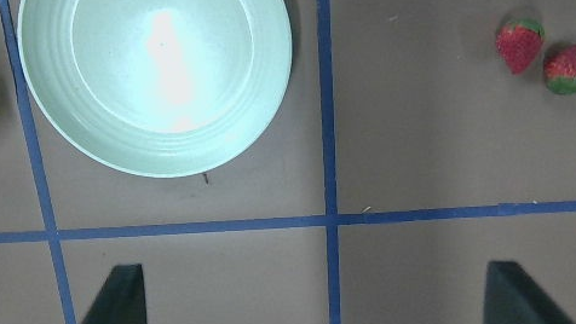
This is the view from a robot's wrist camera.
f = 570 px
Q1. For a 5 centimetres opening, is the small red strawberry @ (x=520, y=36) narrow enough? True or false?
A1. true

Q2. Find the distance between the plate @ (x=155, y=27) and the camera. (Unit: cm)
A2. approximately 41.9 centimetres

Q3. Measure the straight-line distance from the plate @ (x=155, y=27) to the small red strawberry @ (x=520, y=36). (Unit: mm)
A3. approximately 262 millimetres

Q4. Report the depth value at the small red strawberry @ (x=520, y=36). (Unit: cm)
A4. approximately 39.6 centimetres

